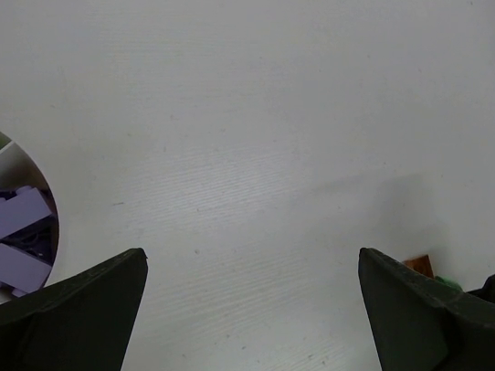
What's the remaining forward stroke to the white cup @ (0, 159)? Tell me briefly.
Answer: 7.4 centimetres from the fingertips.
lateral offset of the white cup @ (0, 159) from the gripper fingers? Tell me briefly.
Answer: My estimate is 14.7 centimetres left.
